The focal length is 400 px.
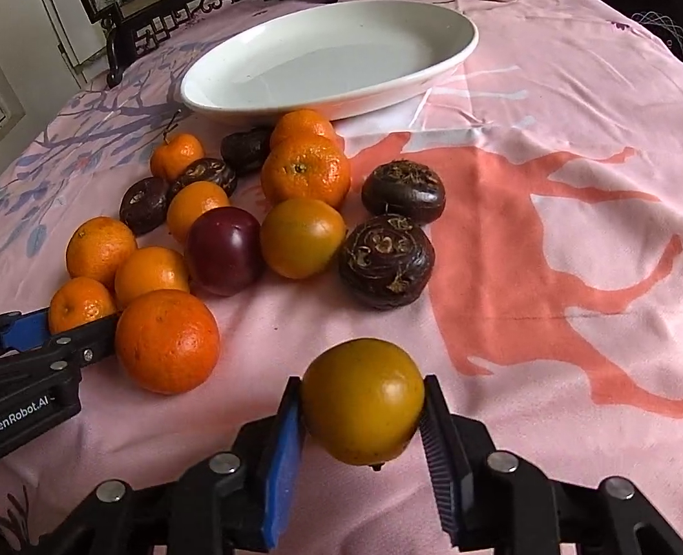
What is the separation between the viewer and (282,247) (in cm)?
16.8

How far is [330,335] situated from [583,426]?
106mm

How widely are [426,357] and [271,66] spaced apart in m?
0.327

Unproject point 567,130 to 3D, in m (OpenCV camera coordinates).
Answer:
(0.143, -0.096, 0.213)

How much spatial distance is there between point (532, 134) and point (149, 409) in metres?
0.256

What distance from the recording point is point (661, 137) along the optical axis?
0.626 ft

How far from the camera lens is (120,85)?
19.87 inches

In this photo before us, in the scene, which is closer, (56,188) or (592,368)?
(592,368)

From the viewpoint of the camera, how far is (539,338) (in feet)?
0.458

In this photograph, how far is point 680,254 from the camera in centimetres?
13.9

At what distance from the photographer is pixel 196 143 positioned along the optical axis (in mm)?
250

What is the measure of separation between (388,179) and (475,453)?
13.4 centimetres

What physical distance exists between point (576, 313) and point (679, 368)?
5.2cm

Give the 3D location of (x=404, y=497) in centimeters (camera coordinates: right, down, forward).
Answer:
(1.9, 7.0, 11.2)

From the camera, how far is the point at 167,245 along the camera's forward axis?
22.3cm

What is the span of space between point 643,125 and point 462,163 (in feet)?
0.481

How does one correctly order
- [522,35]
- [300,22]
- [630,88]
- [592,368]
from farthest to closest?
[300,22] → [522,35] → [630,88] → [592,368]

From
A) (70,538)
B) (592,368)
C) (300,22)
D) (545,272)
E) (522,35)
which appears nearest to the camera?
(70,538)

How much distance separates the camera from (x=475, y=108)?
0.244 metres

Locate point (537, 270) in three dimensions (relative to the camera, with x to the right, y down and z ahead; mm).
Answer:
(86, -4, 159)

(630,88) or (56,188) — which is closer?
(630,88)

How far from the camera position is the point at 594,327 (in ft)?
0.442

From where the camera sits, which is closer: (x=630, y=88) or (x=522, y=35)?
(x=630, y=88)
